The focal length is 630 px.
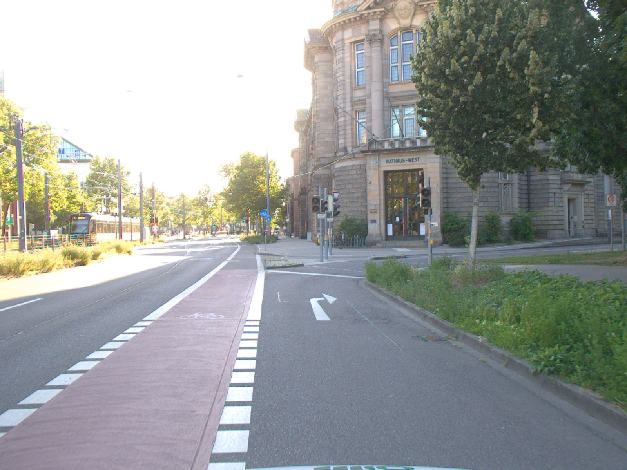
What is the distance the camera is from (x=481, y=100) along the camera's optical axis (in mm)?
15346

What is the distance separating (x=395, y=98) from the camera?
4860cm

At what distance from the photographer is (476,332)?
8968mm

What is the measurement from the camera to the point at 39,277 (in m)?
22.2

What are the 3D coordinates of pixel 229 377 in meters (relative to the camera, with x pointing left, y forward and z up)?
(0.92, 6.91, -1.48)

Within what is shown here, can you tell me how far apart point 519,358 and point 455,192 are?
40.3 m

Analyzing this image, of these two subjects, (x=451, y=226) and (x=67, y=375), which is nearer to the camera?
(x=67, y=375)

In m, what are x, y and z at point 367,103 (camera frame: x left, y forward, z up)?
(-4.24, 49.38, 9.84)

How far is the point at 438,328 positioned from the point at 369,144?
3776 centimetres

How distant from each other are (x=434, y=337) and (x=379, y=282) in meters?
7.46

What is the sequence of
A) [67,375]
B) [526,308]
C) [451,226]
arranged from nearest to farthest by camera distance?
[67,375] → [526,308] → [451,226]

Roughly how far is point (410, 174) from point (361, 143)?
5.07 metres

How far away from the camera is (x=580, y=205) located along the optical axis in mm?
52529

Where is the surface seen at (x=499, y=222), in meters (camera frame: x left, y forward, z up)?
(-13.39, 45.25, 0.87)

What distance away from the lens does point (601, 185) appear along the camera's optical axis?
189 ft

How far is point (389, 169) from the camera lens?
154 ft

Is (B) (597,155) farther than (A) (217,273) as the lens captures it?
No

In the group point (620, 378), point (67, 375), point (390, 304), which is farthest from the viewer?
point (390, 304)

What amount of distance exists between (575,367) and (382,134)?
142 feet

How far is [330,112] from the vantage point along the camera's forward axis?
57259 mm

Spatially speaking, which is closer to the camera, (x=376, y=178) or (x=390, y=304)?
(x=390, y=304)

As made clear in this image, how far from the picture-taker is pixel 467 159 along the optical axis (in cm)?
1576

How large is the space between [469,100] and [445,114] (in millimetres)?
656
